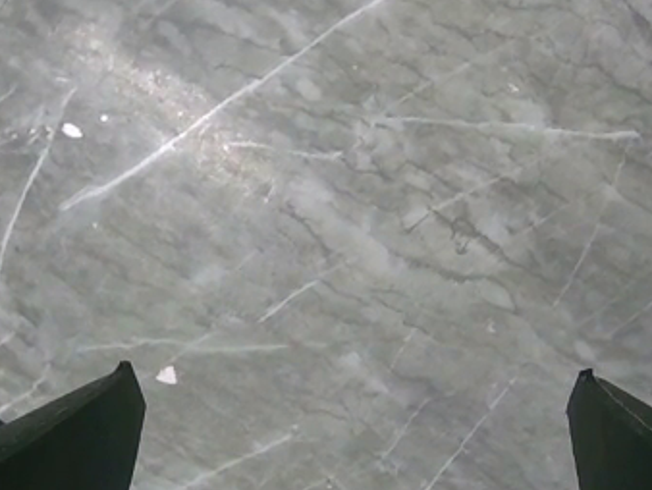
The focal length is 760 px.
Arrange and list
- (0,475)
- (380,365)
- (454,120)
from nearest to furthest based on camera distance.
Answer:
(0,475), (454,120), (380,365)

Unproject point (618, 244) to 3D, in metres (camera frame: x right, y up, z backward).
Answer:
(0.106, 0.000, -0.269)

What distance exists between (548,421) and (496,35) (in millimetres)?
146

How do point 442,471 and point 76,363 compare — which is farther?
point 76,363

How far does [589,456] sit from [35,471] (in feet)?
0.299

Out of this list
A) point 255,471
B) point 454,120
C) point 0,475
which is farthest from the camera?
point 255,471

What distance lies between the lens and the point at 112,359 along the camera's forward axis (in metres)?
0.328

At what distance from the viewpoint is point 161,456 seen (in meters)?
0.333

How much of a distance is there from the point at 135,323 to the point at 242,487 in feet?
0.276

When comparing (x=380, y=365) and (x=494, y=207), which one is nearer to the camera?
(x=494, y=207)

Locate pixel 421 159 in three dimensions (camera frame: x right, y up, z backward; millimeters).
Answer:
(35, 31, -280)

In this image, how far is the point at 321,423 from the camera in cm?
31.1

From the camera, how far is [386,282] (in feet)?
0.960

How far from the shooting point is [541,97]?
0.266 m

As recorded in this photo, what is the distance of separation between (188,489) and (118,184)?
0.444ft

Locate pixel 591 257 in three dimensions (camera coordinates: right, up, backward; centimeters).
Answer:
(9.7, -0.5, -27.2)

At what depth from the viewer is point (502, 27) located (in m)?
0.264

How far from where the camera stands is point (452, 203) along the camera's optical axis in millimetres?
281

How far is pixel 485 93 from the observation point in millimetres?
270

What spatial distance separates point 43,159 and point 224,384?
0.384 feet

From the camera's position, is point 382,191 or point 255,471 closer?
point 382,191

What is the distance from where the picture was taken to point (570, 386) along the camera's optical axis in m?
0.284

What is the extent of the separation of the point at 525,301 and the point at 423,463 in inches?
3.17
